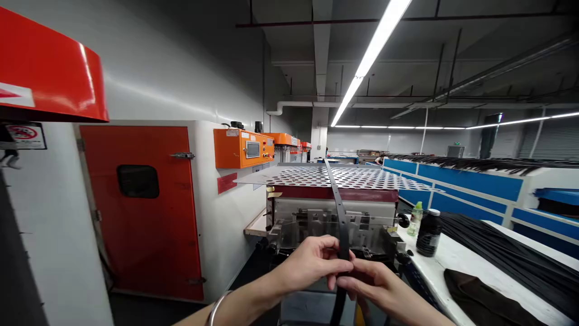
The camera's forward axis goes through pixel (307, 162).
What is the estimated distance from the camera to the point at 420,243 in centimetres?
55.6

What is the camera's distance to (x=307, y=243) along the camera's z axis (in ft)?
0.770

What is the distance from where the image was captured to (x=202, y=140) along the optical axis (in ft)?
2.719

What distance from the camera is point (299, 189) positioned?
1.317ft

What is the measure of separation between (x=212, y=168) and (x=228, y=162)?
12.1cm

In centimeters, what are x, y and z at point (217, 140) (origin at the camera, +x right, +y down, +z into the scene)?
(-53.7, -17.6, 86.5)

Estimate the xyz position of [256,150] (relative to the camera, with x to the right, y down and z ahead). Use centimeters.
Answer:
(-38.0, -11.6, 107.2)

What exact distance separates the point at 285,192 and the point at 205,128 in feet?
2.490

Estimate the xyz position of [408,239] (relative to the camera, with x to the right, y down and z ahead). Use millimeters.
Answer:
(450, 458, 652)

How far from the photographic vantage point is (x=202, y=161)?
84.9 cm

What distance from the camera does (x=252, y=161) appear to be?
1.035m

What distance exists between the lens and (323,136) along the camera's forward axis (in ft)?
24.490

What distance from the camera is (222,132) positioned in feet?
2.785

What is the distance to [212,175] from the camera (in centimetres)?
90.4
